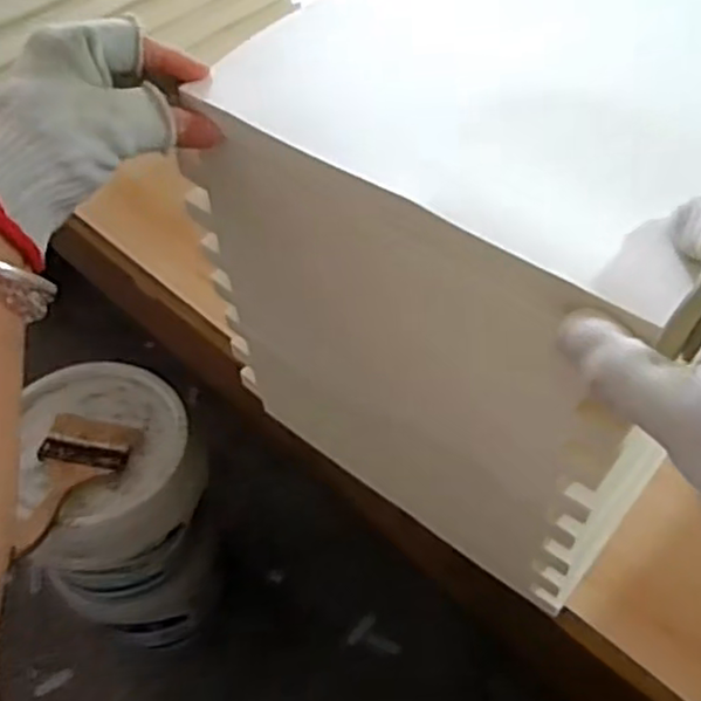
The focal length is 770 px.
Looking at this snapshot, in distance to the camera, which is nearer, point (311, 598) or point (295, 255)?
point (295, 255)

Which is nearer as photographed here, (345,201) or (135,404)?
(345,201)

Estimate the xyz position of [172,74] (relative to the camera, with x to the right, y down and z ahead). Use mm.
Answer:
(-88, -137, 394)

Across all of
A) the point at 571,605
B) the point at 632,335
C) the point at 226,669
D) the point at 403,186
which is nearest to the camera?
the point at 632,335

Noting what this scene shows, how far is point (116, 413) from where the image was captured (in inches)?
39.78

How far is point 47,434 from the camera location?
3.172 ft

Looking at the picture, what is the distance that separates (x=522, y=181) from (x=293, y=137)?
10.9 cm

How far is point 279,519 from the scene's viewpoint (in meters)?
1.274

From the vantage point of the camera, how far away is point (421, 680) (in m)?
1.203

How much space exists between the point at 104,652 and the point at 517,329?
109.5 centimetres

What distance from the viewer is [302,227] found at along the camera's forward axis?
1.316 feet

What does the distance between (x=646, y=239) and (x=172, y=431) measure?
30.66 inches

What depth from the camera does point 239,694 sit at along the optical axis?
120.6 cm

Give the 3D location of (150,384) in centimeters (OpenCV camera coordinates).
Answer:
(-26.0, 4.4, 101.9)

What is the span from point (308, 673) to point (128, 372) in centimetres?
58.4

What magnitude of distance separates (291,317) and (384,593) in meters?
0.903

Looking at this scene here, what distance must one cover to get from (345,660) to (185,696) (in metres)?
0.254

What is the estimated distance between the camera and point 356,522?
1.292m

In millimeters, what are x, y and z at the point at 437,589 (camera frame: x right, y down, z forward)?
(141, 387, 1238)

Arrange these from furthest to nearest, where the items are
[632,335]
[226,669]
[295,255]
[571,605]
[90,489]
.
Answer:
[226,669], [90,489], [571,605], [295,255], [632,335]

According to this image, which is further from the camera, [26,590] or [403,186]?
[26,590]

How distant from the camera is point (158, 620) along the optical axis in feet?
3.894

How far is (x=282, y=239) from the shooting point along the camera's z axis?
42.3 centimetres
